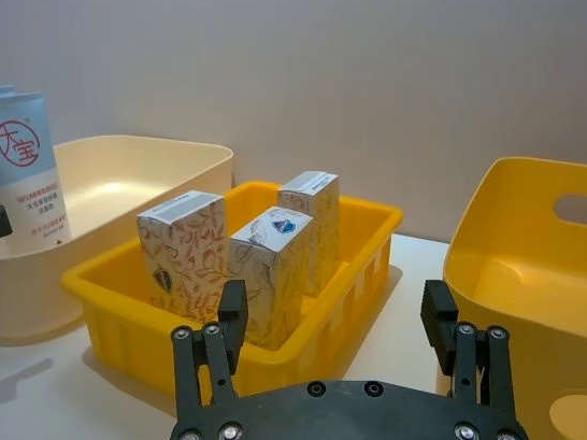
Please tell me the depth of point (473, 261) as seen from the camera.
a) 0.100 meters b) 0.207 meters c) 0.049 meters d) 0.428 meters

d

Please tell me the depth of point (105, 296) as seen from the camera.
a) 0.271 meters b) 0.098 meters c) 0.138 meters d) 0.193 meters

a

Please tell me the depth of point (213, 351) as seen from the camera.
a) 0.082 meters b) 0.143 meters

b

Please tell me the depth of point (438, 340) as seen from the camera.
a) 0.217 meters b) 0.152 meters

b

